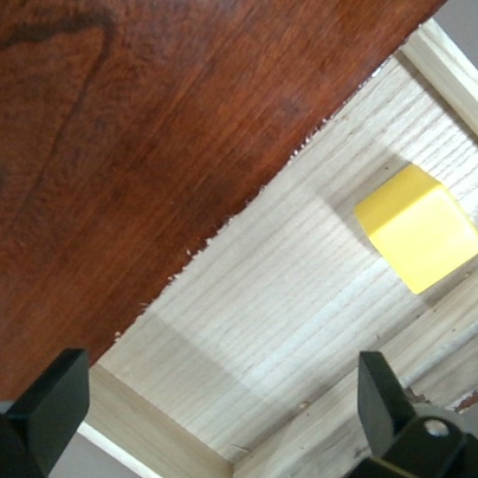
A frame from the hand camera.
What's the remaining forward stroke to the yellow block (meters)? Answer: Approximately 0.091 metres
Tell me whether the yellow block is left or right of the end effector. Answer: Right
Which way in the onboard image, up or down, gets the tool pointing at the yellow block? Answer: Up
